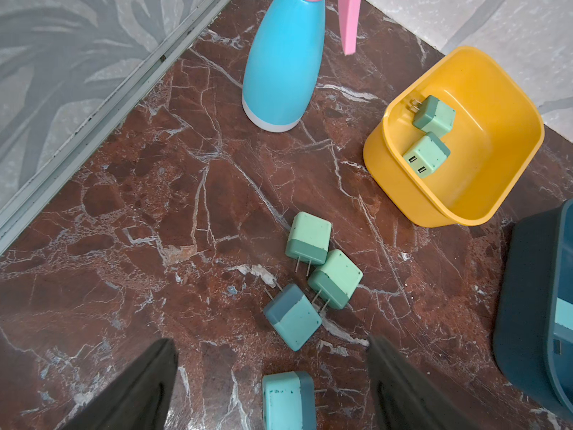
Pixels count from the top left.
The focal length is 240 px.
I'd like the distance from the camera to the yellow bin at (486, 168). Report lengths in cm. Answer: Roughly 37.5 centimeters from the viewpoint.
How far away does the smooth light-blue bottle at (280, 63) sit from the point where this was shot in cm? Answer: I'd say 22.8 centimeters.
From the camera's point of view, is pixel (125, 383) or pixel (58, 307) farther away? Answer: Pixel (58, 307) is the more distant one.
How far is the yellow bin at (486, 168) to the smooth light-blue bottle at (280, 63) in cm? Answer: Close to 33.9 centimeters.
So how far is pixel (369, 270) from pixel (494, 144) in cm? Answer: Roughly 29.3 centimeters in a straight line.
